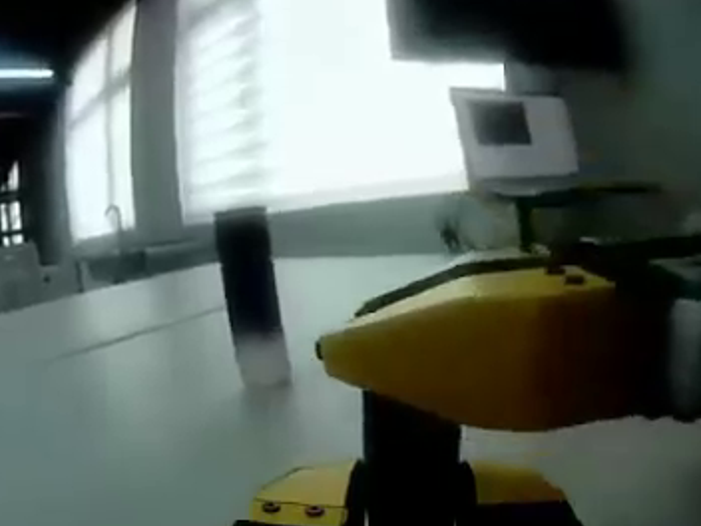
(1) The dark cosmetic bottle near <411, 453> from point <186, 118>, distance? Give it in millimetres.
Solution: Somewhere around 2357 mm.
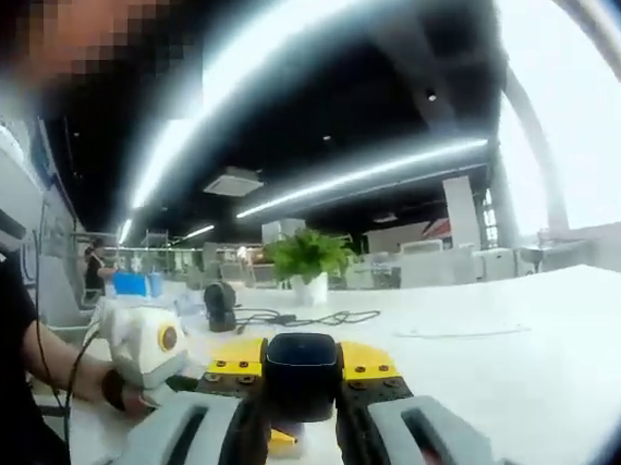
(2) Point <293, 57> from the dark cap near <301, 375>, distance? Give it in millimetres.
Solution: Somewhere around 2381 mm.
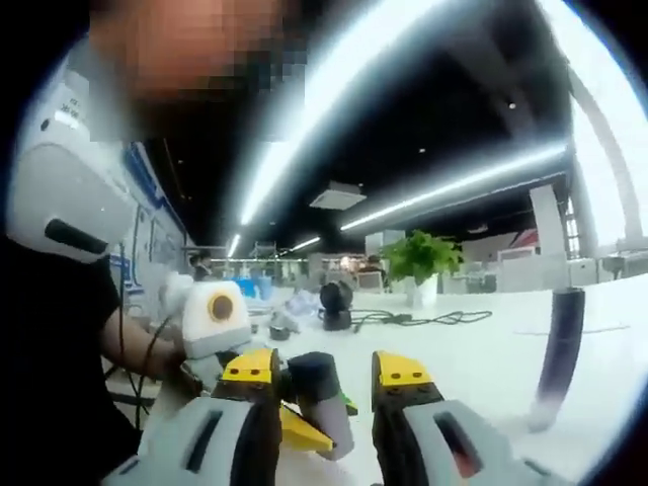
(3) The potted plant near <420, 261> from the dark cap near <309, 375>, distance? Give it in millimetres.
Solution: Somewhere around 769 mm.
